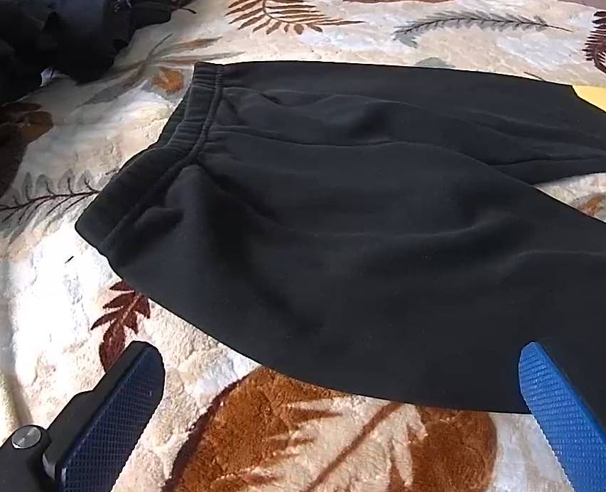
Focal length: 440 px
(1) From this vantage point, how far off is the spot at pixel (36, 182)? Use a full sentence.
Solution: The spot at pixel (36, 182) lies at roughly 0.296 meters from the camera.
(2) What distance is the spot at pixel (198, 290) from the camera at? Use a full sentence.
Solution: The spot at pixel (198, 290) appears at a camera distance of 0.215 meters.
(3) distance camera the spot at pixel (339, 214)
Use a full sentence.
Solution: The spot at pixel (339, 214) has a depth from the camera of 0.256 meters.
(4) For this image, is the camera closer to the spot at pixel (508, 101) or not, when compared with the spot at pixel (409, 451)?
Solution: Nope.
(5) What distance is the spot at pixel (567, 145) from the camera at? Use a full sentence.
Solution: As far as I can tell, the spot at pixel (567, 145) is 0.290 meters from the camera.
(6) What is the depth value of the spot at pixel (116, 425)? Use a full sentence.
Solution: Measured from the camera, the spot at pixel (116, 425) is 0.087 meters away.
(7) The spot at pixel (567, 145) and the spot at pixel (339, 214): distance? Reply in plain English.
Solution: Straight-line distance, the spot at pixel (567, 145) to the spot at pixel (339, 214): 0.197 meters.
